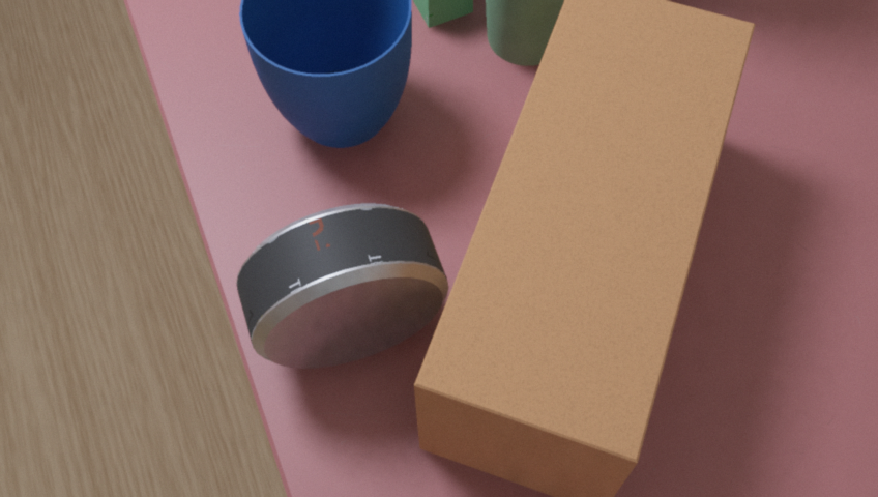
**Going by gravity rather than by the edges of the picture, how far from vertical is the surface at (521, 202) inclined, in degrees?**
90 deg

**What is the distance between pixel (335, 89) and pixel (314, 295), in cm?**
10.5 cm

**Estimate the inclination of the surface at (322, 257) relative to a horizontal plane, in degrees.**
6 deg

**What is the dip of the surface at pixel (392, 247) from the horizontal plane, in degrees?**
31 deg

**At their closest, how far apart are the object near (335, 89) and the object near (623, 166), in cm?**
6.2 cm

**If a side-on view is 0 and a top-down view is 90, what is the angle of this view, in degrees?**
63 deg

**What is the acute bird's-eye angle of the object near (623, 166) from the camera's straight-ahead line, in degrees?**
21 deg

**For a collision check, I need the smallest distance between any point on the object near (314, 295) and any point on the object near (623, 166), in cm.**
0.8 cm

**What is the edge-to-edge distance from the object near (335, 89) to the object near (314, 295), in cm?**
6.4 cm

